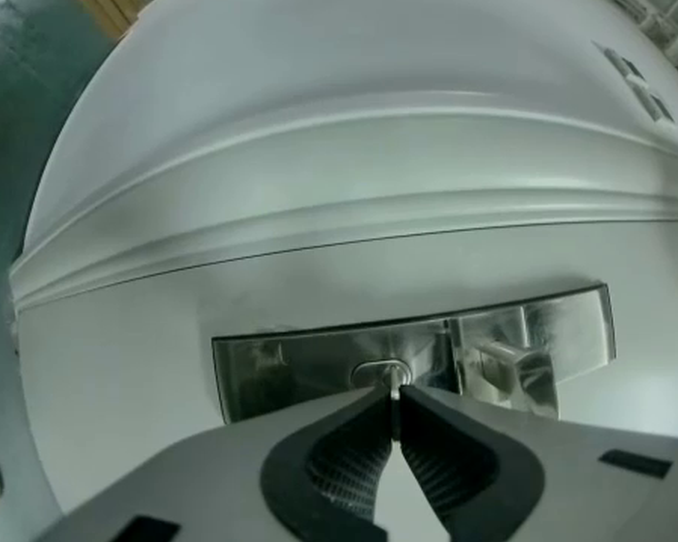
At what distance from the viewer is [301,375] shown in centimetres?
14.3

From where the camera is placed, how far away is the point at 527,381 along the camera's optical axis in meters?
0.074

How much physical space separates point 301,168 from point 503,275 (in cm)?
16.6

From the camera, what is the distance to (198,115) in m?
0.221

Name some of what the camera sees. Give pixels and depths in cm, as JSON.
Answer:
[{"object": "lock plate", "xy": [278, 364], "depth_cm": 14.7}]

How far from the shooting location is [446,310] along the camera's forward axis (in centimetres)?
13.8

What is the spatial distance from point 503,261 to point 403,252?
74 mm

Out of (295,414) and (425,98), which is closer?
(295,414)

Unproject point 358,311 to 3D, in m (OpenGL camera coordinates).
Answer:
(0.013, -0.027, -0.150)

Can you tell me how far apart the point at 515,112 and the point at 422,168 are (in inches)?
3.92

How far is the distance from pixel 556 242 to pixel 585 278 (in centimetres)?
4.1

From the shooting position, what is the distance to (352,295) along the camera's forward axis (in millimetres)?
152

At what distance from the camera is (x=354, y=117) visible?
15.2 centimetres

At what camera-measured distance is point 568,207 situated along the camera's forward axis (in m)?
0.128

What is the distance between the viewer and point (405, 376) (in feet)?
0.421

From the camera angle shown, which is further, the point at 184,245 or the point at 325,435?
the point at 184,245

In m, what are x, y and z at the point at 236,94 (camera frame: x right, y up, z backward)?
(-0.121, 0.191, -0.214)
